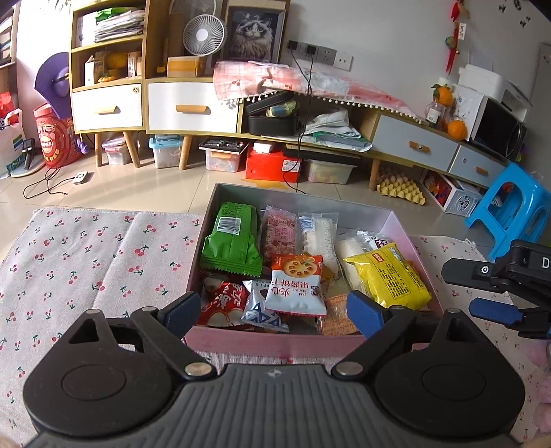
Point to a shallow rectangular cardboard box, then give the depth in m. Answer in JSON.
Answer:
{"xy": [395, 233], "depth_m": 0.322}

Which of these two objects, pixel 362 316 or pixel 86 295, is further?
pixel 86 295

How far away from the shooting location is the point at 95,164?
0.989 m

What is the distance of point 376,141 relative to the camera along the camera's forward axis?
37.22 inches

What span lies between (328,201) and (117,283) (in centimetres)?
27.0

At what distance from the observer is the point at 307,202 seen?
0.326 metres

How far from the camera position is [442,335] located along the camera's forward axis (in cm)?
6.7

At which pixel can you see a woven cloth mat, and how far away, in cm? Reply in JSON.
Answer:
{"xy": [86, 255], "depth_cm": 24.5}

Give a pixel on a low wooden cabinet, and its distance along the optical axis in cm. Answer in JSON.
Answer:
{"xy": [192, 106], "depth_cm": 82.7}

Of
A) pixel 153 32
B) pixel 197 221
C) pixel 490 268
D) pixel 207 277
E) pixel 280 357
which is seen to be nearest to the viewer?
pixel 490 268

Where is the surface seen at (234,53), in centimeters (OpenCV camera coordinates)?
(-17.0, -78.5, 90.4)

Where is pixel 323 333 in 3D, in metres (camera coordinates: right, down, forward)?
(0.041, 0.082, 0.198)

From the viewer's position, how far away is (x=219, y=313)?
0.637ft

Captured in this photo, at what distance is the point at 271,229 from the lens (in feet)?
0.933

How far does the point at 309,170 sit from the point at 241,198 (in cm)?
82.2

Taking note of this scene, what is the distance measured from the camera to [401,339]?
74 mm

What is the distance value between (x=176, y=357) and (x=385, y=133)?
1.080 meters

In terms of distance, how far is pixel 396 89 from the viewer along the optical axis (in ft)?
3.334

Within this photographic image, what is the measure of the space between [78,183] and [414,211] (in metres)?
1.536

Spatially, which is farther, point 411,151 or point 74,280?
point 411,151
